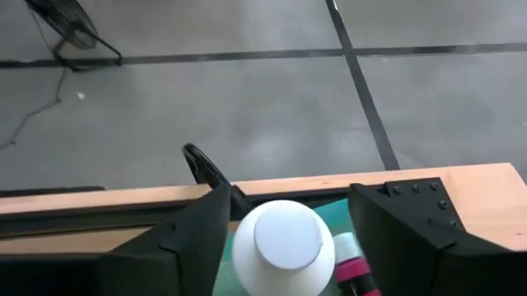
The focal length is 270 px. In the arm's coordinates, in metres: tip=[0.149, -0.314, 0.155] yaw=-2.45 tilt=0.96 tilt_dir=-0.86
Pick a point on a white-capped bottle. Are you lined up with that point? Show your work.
White-capped bottle: at (284, 239)
Spot straight below the gripper: (294, 198)
Offset right in the image ≈ -0.005 m
Offset up in the image ≈ -0.018 m
Image right, in the arm's axes = (cos(yaw), sin(yaw)) = (cos(-2.45), sin(-2.45)) = (-0.770, -0.638)
Image up, in the arm's axes = (-sin(yaw), cos(yaw)) = (0.638, -0.770)
Move = offset right × image right + offset up × image up = -0.005 × (-0.770, -0.638) + (-0.018) × (0.638, -0.770) = (-0.008, 0.017) m
New position = tip + move = (0.149, -0.314) + (-0.008, 0.017) = (0.141, -0.297) m
Length of the move = √((-0.008)² + 0.017²) = 0.019 m
Lined up (within 0.02 m)? 0.019 < 0.02, so yes
